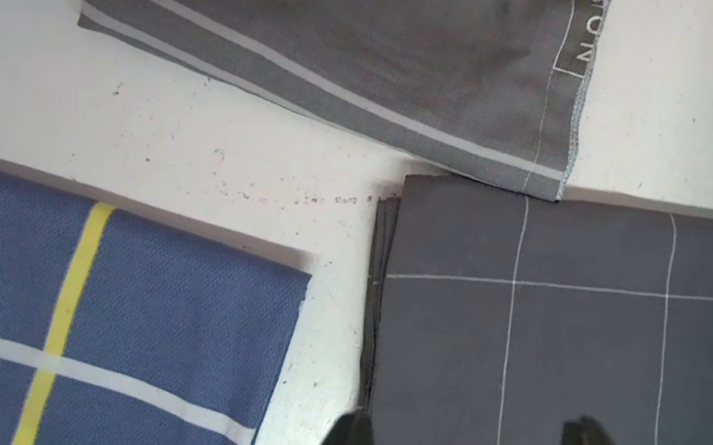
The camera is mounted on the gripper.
Operator: what depth is the surface at x=578, y=344 at
Give it in inches. A rough figure will do.
Robot: 12
Operator: Range to the surface at x=499, y=129? Give it in inches. A rough figure will do.
Robot: 12
Operator: Depth of the surface at x=391, y=109 from the viewer? Give it in inches. A rough figure will do.
Robot: 12
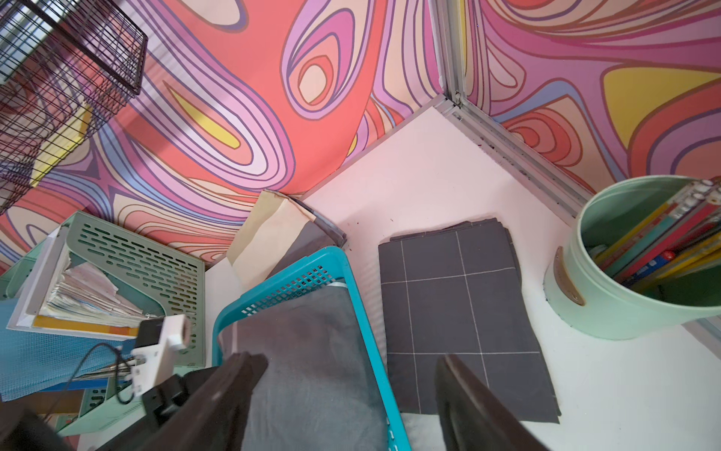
Operator: what depth is the surface at x=444, y=298 at
Give it in inches. A rough figure will do.
Robot: 15
Operator: Range to the surface at x=232, y=166? Give it in inches. A rough figure will do.
Robot: 21
Operator: Depth of the surface at x=204, y=319 from the viewer? Give it in inches. A rough figure will do.
Robot: 23
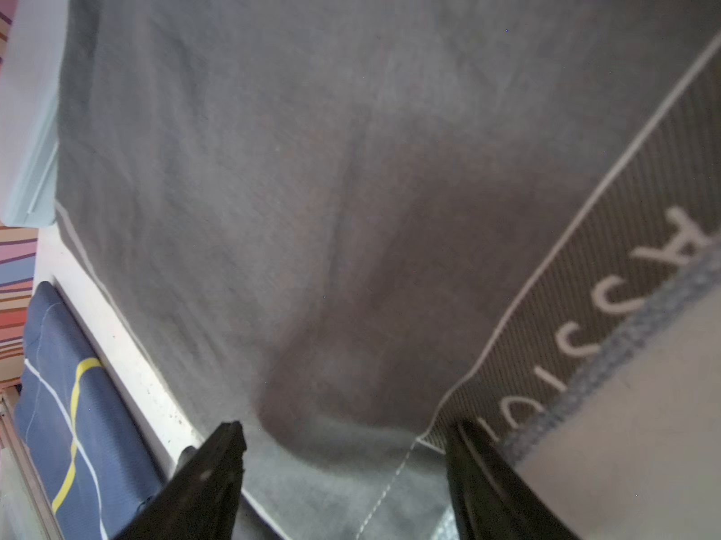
Operator: what depth is the surface at x=647, y=371 at
Give it in inches. A rough figure will do.
Robot: 3
Operator: Range to the surface at x=26, y=335? Give it in inches. A rough figure will do.
Robot: 11
Operator: Depth of the surface at x=9, y=141 from the viewer? Give it in inches. A rough figure will do.
Robot: 8
